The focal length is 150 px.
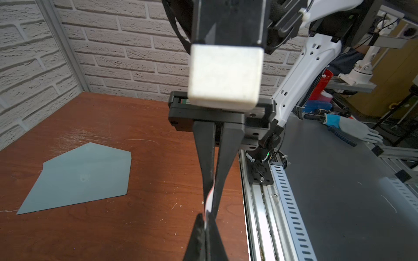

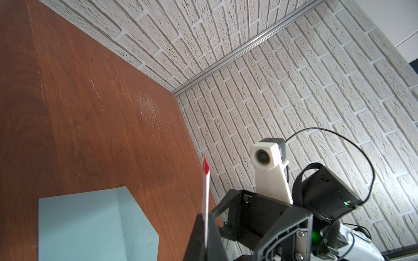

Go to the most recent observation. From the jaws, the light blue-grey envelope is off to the left as seen in the photo.
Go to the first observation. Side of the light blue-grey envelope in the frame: left.
